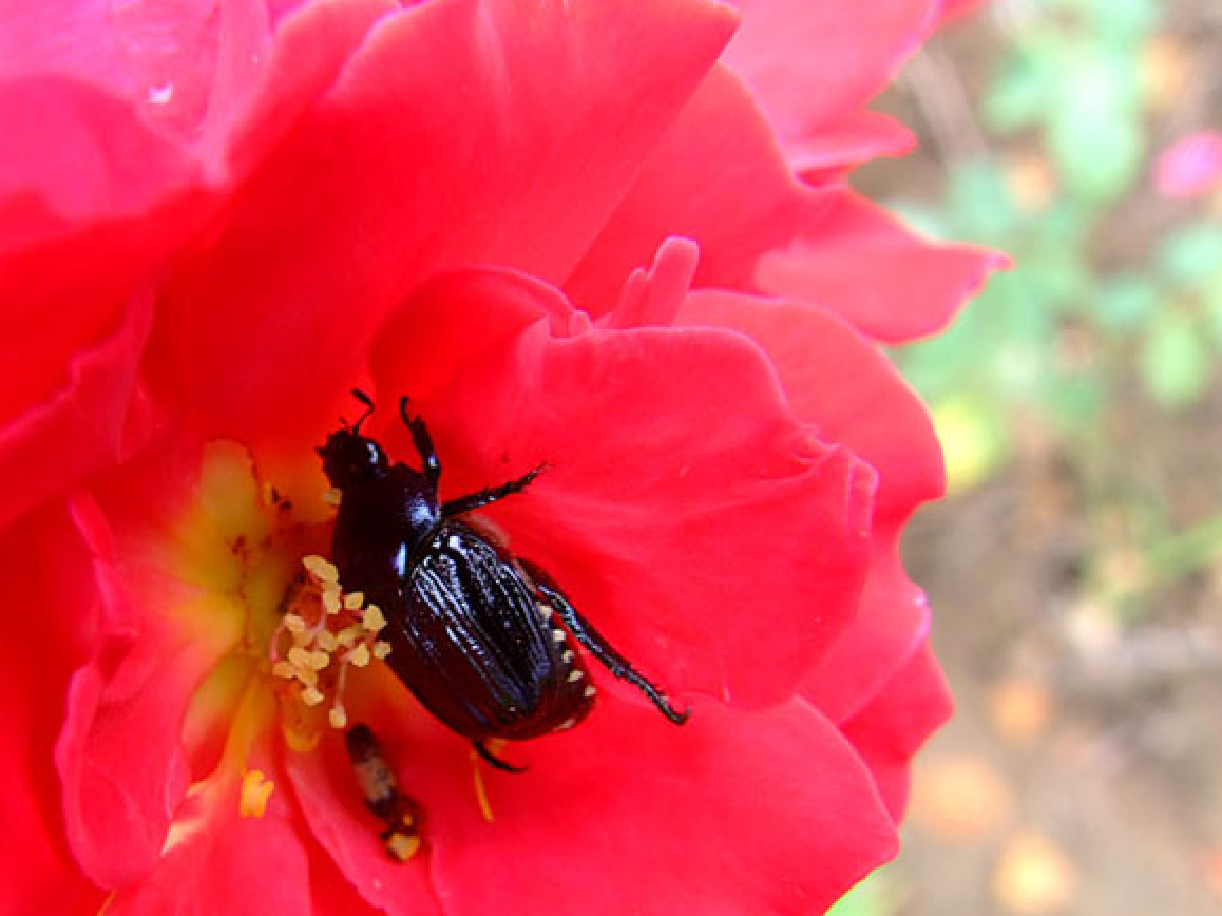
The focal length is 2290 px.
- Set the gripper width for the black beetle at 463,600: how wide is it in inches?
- 0.5 in.
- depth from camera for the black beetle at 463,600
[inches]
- 4.9 in.
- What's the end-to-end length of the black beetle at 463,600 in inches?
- 0.8 in.
